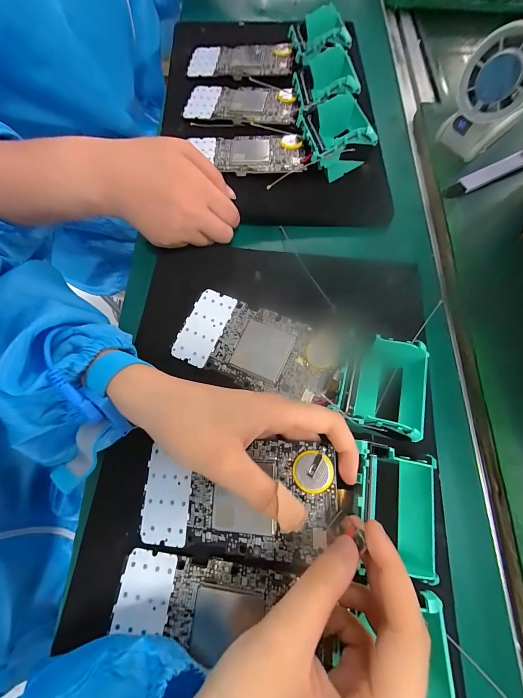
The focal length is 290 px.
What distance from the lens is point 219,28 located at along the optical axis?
430 mm

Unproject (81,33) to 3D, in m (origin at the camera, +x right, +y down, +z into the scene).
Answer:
(-0.178, -0.313, 0.284)

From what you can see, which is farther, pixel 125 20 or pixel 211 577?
pixel 125 20

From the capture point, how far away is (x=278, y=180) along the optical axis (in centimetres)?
28.9

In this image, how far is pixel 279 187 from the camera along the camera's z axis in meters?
0.29

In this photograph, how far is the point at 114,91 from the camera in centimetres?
35.3

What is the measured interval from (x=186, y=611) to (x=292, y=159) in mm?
383

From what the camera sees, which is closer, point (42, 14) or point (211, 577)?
point (211, 577)

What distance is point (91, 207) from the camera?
246 millimetres

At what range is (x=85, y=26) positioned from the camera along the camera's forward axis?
0.934ft

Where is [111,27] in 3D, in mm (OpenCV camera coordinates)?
(-167, -357, 318)

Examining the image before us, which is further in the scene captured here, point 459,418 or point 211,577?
point 459,418

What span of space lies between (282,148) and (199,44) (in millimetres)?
239

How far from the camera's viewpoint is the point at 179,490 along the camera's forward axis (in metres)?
0.19

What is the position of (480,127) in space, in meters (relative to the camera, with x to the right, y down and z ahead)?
(0.214, -0.216, 0.279)

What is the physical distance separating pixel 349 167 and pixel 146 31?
0.33 metres

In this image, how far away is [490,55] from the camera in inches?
9.49

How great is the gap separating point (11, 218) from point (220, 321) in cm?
21.0

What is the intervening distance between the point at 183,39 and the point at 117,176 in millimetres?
336

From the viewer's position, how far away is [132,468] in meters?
0.26

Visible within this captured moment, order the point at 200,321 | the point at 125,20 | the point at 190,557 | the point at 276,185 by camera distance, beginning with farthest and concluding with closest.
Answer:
1. the point at 125,20
2. the point at 276,185
3. the point at 200,321
4. the point at 190,557

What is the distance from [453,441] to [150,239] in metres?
0.43

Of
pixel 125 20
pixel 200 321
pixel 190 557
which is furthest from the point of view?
pixel 125 20
